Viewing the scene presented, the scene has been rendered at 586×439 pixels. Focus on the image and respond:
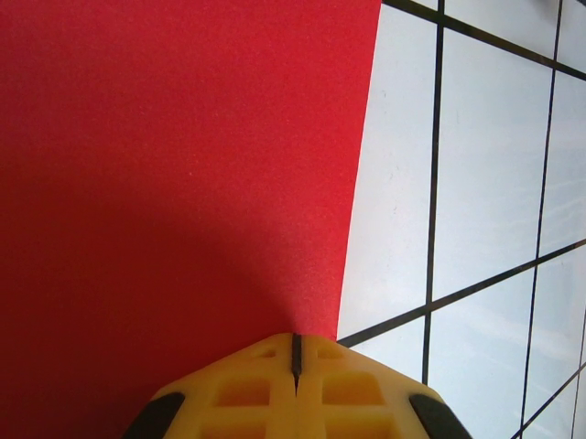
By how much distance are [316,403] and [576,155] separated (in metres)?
0.232

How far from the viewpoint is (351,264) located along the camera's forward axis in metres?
0.107

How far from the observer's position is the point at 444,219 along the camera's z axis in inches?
5.26

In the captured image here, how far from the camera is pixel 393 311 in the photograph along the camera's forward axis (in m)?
0.122

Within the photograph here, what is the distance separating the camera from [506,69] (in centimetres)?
14.9

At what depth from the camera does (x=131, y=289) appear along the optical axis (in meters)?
0.070

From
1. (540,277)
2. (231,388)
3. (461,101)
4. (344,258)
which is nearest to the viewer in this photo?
(231,388)

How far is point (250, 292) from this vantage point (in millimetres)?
85

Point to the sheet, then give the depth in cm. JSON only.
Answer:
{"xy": [165, 165], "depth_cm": 7.1}

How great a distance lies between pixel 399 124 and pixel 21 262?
0.102m

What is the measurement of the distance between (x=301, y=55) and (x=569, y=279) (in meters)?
0.240

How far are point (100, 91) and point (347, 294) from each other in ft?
0.263

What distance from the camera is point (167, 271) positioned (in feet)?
0.242

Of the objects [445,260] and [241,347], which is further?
[445,260]

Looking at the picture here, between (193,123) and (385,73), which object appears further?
(385,73)

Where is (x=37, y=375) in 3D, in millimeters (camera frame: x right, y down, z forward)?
(-44, 27, 63)

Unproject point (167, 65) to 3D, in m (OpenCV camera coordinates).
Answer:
(-0.024, -0.030, 0.069)

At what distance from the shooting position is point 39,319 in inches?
2.43
